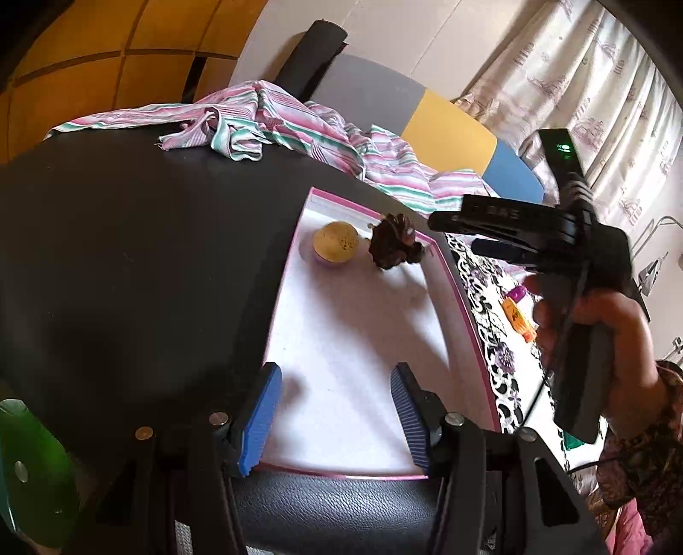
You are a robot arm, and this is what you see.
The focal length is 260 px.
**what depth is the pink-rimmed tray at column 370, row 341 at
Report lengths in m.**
0.215 m

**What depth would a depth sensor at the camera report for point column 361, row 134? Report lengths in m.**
0.747 m

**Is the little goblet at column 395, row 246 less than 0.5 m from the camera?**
yes

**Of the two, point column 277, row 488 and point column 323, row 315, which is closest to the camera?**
point column 277, row 488

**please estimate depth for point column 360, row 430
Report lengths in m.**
0.158 m

